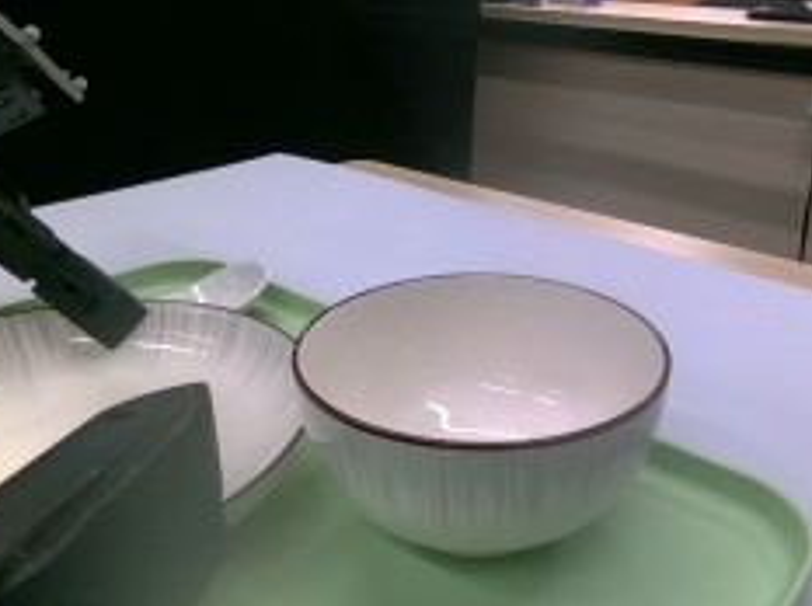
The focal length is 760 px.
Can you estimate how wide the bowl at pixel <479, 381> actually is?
I'd say 0.101 m.

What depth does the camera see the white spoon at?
Depth: 0.394 m.

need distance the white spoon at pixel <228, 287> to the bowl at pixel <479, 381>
About 0.178 m apart.

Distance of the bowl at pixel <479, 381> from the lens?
Roughly 0.289 m from the viewpoint.

